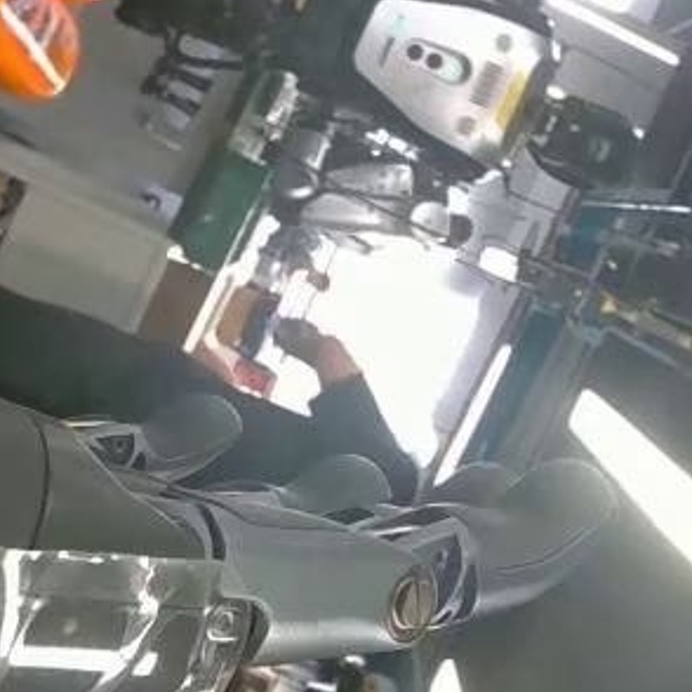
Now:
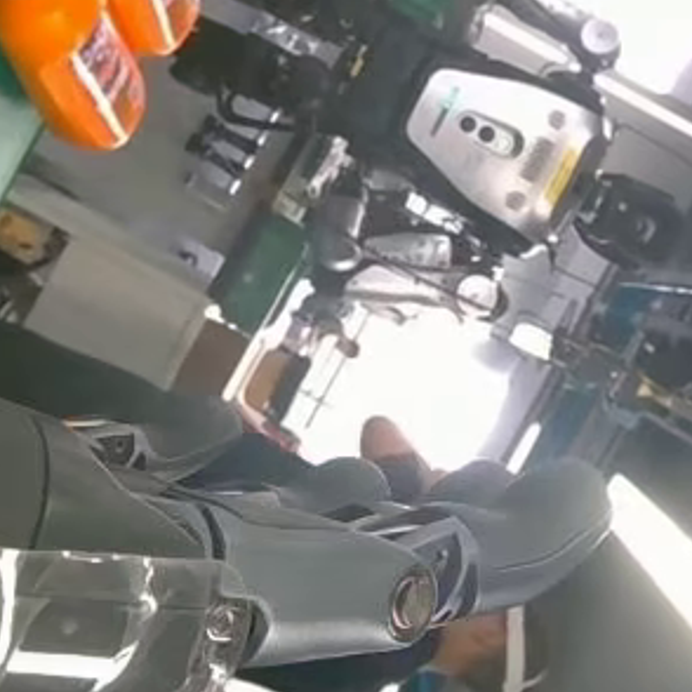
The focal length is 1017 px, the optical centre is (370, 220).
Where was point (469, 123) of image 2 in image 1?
[416, 51]
